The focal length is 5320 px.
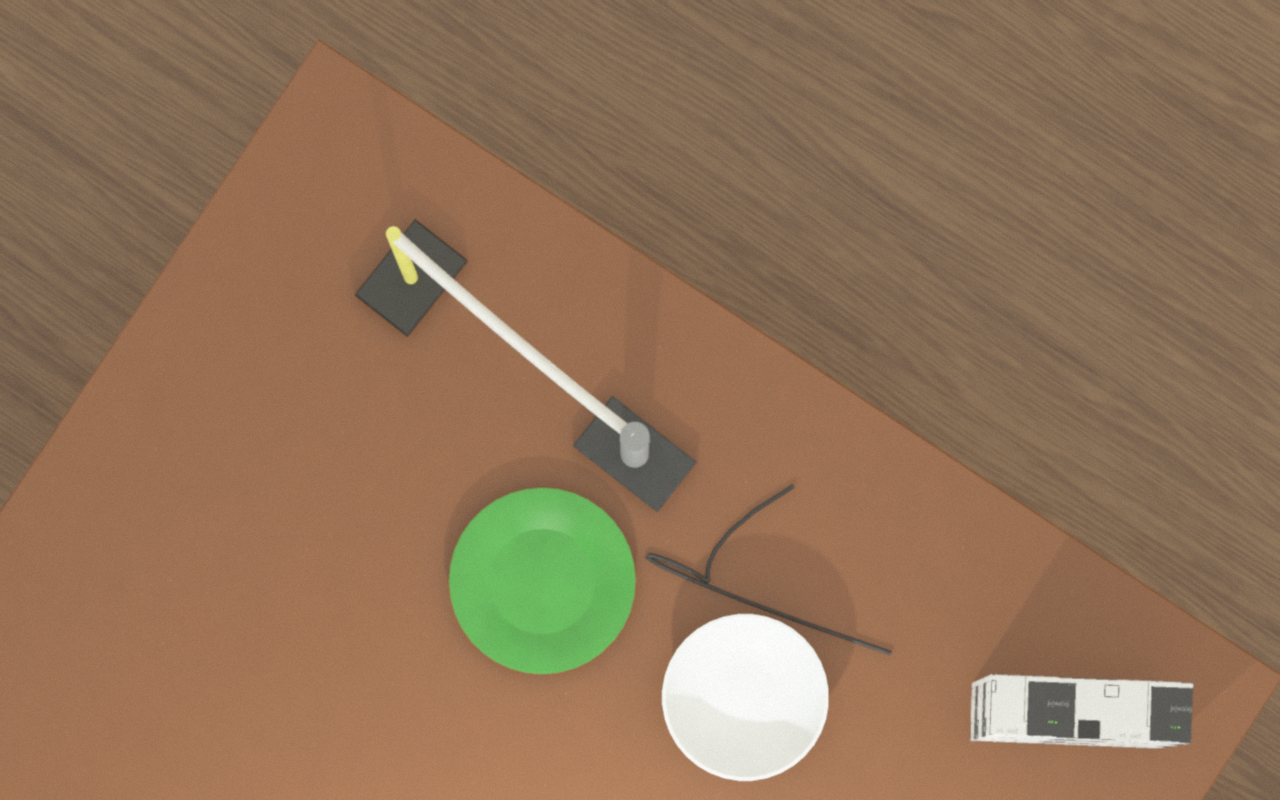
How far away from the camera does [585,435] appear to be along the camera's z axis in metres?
5.318

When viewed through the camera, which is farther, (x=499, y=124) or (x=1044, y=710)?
(x=499, y=124)

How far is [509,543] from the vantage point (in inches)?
209.47

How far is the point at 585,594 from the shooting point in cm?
531.7

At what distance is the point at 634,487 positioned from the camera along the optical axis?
5.314 m

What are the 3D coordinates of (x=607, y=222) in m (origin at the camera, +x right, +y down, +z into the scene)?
(-0.038, -0.209, 6.266)

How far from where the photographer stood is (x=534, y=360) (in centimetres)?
508.0

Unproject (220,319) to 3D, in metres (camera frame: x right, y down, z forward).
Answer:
(-0.422, -0.081, 5.343)

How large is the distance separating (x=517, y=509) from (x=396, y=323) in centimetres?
22.3

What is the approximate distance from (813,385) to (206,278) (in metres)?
0.620

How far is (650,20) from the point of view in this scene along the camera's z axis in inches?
247.48

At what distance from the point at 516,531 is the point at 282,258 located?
36.3cm

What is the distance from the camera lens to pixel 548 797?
17.402 ft

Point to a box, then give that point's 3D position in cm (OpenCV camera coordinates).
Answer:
(1081, 711), at (41.7, 29.4, 502.1)

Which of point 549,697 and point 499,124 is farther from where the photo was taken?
point 499,124

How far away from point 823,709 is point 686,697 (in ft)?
0.457

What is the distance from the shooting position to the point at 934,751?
5.308 m

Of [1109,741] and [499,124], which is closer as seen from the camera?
[1109,741]
